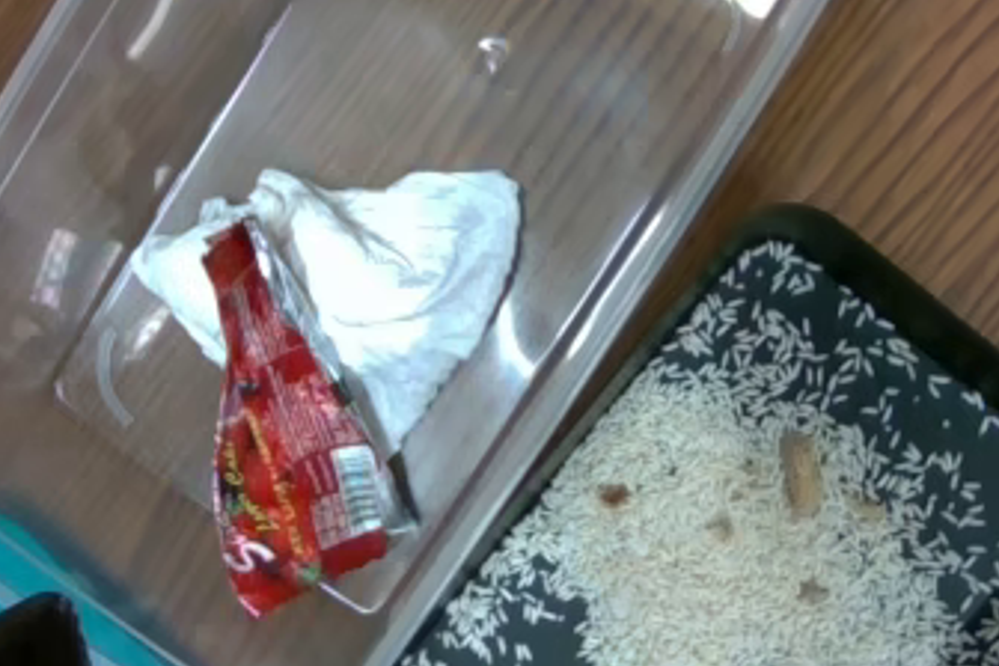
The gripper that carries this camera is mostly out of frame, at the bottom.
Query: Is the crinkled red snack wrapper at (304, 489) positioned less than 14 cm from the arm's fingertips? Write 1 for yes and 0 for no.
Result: 0
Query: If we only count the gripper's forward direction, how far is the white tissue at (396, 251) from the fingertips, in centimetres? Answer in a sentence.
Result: In the gripper's forward direction, the gap from the tips to the white tissue at (396, 251) measures 25.1 cm.
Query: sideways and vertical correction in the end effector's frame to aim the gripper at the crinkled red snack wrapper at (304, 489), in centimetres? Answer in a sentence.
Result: To line the gripper up with the crinkled red snack wrapper at (304, 489) in its own frame, it should move 8.7 cm to the left and 13.3 cm down.
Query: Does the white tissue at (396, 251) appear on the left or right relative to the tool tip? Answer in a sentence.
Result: Relative to the end effector, the white tissue at (396, 251) falls on the left.
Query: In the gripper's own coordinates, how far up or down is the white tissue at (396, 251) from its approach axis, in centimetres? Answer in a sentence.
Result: The up/down move of the end effector in its own frame that lines it up with the white tissue at (396, 251) is 5.8 cm down.
